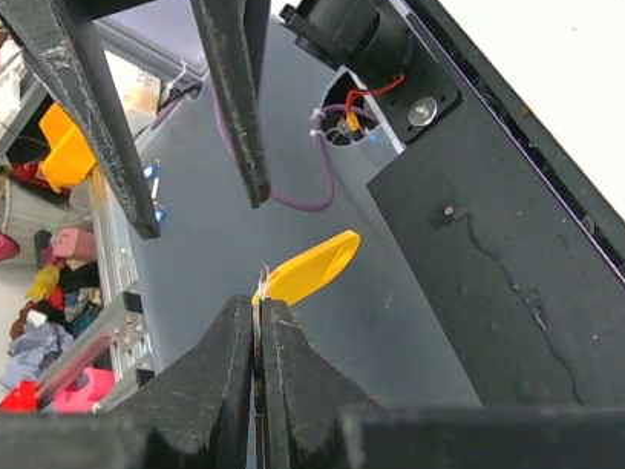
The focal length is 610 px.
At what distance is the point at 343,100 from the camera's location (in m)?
0.661

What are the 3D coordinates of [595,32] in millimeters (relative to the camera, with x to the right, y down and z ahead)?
(225, -161, 494)

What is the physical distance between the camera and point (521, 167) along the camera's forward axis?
503 mm

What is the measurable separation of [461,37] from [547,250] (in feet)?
0.763

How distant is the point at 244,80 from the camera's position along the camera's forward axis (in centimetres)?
13.5

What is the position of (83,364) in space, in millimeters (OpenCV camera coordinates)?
(-331, 188, 850)

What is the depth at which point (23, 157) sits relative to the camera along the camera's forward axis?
57.57 inches

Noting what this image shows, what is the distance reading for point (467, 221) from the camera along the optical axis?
51.8 centimetres

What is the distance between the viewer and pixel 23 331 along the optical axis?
238.5 cm

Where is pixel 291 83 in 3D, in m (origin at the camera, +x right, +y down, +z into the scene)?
(-0.026, -0.183, 0.732)

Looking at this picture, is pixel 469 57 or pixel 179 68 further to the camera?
pixel 179 68

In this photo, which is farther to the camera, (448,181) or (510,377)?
(448,181)

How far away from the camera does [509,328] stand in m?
0.469

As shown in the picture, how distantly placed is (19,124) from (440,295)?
1180 millimetres

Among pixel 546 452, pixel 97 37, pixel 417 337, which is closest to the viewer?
pixel 546 452

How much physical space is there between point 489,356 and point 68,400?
0.642 metres

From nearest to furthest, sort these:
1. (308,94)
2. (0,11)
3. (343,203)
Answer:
(0,11) → (343,203) → (308,94)

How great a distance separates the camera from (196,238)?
0.773 m

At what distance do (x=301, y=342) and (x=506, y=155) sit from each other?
0.446 m

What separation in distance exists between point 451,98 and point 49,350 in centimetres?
214.8

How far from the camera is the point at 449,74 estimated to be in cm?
57.8

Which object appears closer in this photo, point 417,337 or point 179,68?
point 417,337

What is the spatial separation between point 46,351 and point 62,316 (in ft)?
0.719
